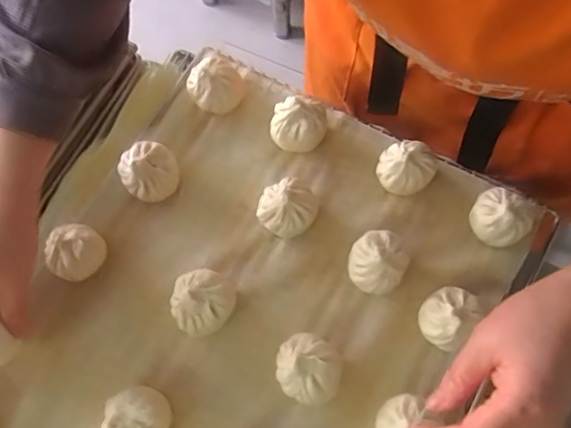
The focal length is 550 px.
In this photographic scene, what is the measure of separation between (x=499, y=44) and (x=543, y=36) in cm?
2.5

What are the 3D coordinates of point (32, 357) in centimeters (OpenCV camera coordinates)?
(-22.1, 12.6, 48.7)

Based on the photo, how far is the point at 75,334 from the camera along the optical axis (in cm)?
49.6

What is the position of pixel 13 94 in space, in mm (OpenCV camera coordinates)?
(-191, -84, 389)

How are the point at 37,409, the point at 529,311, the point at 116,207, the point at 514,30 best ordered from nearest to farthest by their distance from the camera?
the point at 514,30, the point at 529,311, the point at 37,409, the point at 116,207

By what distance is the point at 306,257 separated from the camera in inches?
20.19

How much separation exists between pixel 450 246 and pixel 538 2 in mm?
266

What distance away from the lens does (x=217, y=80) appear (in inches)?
20.92

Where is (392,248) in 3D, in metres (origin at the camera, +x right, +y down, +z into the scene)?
(0.089, 0.029, 0.465)

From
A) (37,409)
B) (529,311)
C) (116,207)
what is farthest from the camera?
(116,207)

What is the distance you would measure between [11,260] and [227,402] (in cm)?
20.7

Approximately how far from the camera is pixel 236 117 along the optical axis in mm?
565

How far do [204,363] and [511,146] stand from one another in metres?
0.351

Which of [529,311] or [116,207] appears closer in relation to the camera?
[529,311]

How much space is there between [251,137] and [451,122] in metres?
0.209

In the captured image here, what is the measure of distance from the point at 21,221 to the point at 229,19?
135.6 centimetres

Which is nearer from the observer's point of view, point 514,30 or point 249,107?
point 514,30

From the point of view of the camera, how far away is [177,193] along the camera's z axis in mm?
539

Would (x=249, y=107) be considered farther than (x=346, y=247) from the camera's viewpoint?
Yes

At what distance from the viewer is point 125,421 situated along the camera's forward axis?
17.09 inches

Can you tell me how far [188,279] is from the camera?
472 millimetres

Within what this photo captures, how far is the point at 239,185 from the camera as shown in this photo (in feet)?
1.777

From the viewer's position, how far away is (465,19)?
1.007ft
